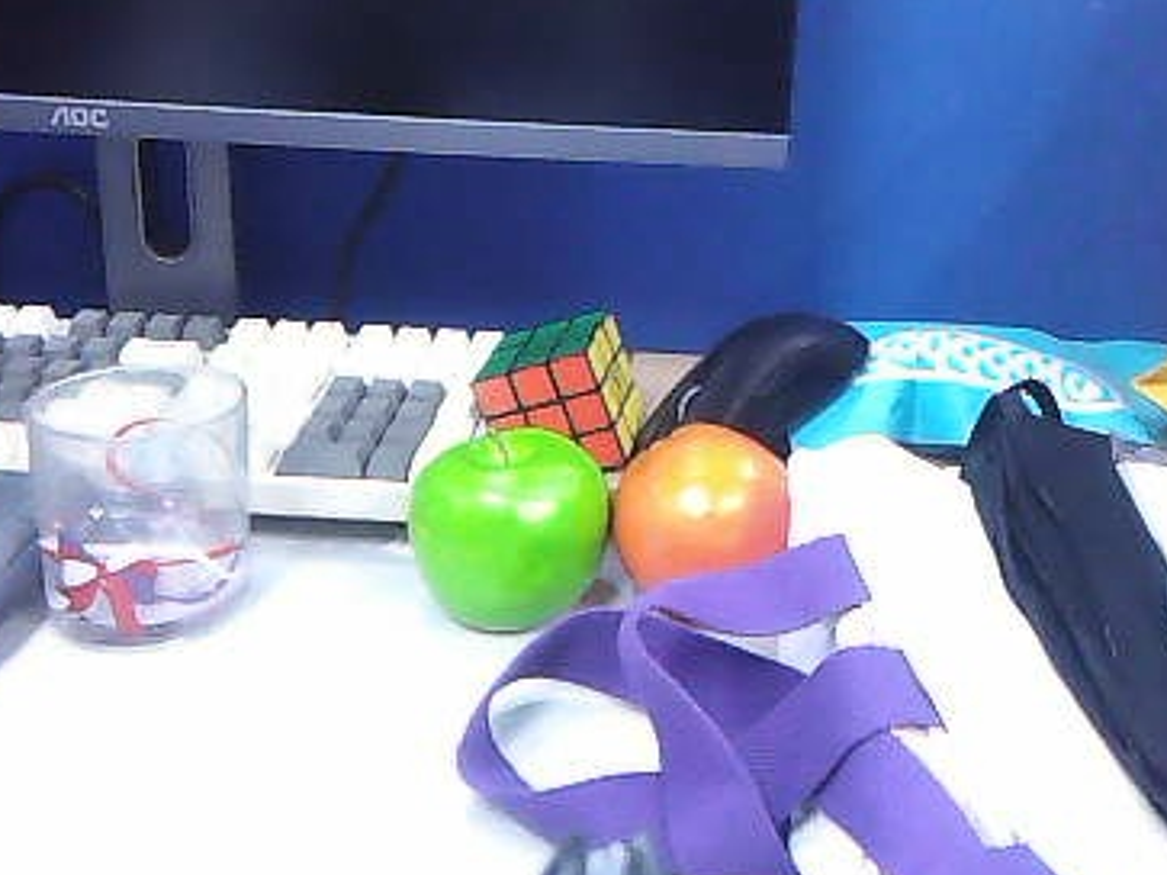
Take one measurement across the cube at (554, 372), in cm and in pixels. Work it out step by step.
Physical size: about 7.5 cm
Endpoints: (492, 351), (644, 404)
Size in the image = sqrt((644 - 492)^2 + (404 - 351)^2) = 161 px
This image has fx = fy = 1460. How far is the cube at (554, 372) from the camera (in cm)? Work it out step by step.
Depth = focal length * physical size / size in the image = 1460 * 7.5 / 161 = 68.0 cm
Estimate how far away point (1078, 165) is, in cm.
78.4
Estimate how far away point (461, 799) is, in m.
0.480
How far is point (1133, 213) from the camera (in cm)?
79.2
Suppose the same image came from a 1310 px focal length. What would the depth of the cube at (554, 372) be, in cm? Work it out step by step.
Depth = focal length * physical size / size in the image = 1310 * 7.5 / 161 = 61.0 cm
